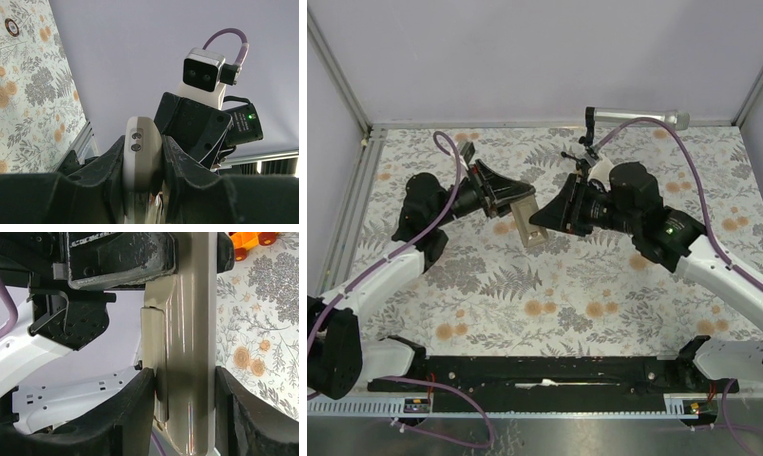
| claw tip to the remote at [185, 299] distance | 40 mm |
